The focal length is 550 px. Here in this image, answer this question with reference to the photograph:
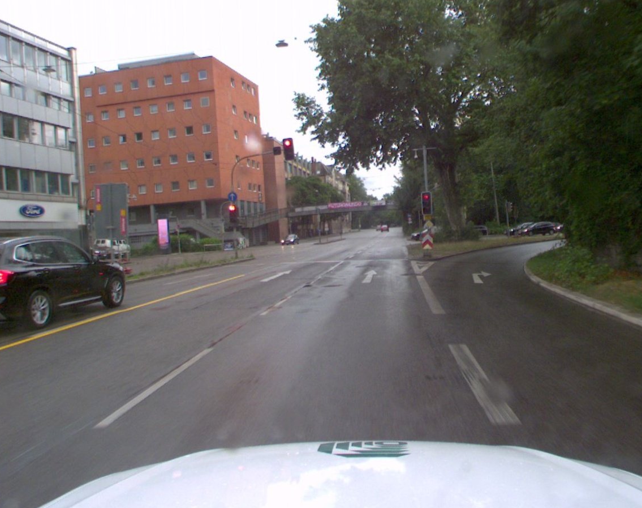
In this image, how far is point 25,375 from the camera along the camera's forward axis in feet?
21.4

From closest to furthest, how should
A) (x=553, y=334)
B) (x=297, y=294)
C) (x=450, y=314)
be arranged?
(x=553, y=334), (x=450, y=314), (x=297, y=294)

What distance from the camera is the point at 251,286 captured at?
15959mm

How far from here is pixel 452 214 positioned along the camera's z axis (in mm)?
44010

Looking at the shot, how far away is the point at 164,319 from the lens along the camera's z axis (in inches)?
402

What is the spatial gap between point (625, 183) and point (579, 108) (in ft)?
17.0

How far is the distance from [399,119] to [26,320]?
28472 millimetres

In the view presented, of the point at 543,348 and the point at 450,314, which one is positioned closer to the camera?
the point at 543,348

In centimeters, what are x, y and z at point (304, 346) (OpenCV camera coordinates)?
(-20, 120, 739)

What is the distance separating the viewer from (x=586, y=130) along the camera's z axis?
37.7 feet

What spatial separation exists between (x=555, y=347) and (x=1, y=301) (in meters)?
8.38

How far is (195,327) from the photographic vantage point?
921cm

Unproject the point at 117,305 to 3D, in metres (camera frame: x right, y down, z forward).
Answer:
(-4.61, 1.15, 12.98)

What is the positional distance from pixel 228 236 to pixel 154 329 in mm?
69573

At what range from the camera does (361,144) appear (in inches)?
1514

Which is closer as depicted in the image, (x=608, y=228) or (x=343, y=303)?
(x=343, y=303)

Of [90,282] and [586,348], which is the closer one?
[586,348]

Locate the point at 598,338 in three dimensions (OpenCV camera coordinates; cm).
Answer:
(376, 112, 724)

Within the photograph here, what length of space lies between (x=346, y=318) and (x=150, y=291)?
813 cm

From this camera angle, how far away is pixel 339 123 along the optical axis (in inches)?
1480

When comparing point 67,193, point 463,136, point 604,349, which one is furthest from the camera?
point 463,136

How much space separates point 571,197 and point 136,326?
44.3 ft

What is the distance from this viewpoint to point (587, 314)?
30.8ft
